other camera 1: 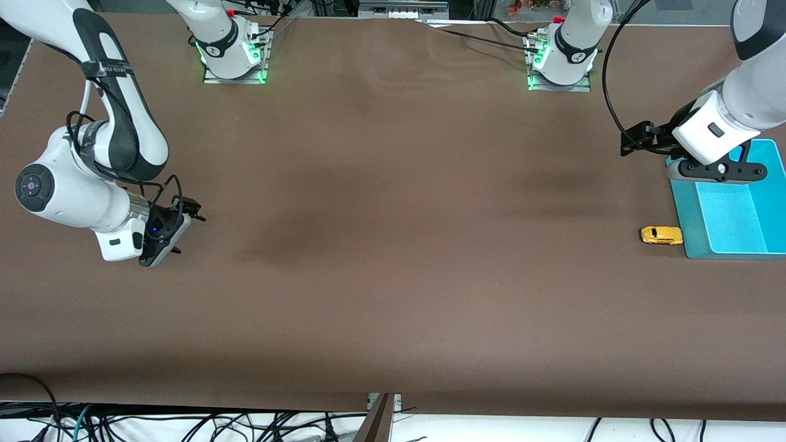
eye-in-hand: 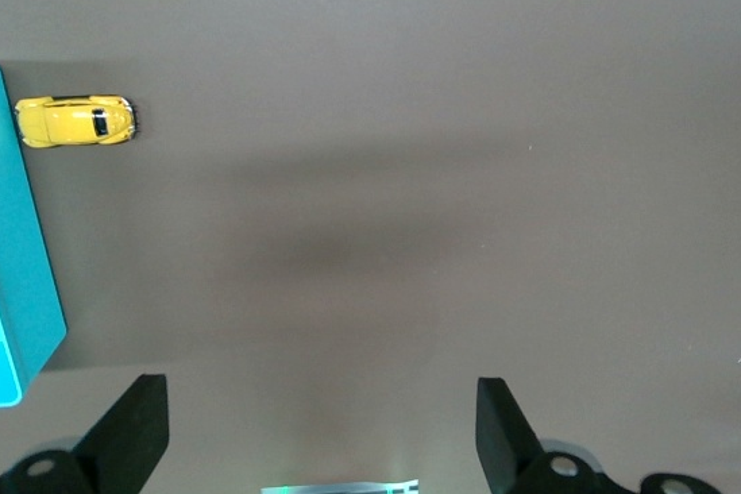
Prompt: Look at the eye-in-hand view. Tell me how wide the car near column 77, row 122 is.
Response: 4.4 cm

